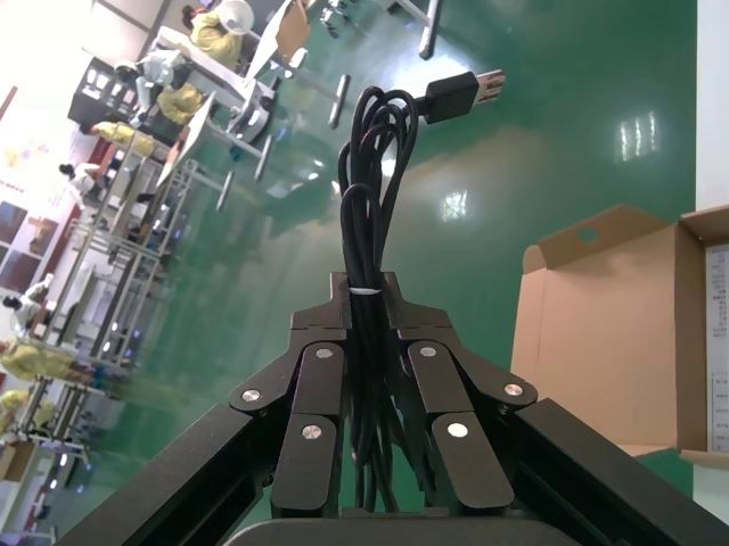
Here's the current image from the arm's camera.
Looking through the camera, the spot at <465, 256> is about one hundred ninety centimetres away.
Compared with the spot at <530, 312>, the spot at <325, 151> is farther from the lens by two hundred fifty-two centimetres.
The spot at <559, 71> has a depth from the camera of one hundred ninety centimetres.
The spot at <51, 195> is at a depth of five hundred forty-three centimetres.
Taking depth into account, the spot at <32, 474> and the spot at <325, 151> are four hundred nineteen centimetres apart.
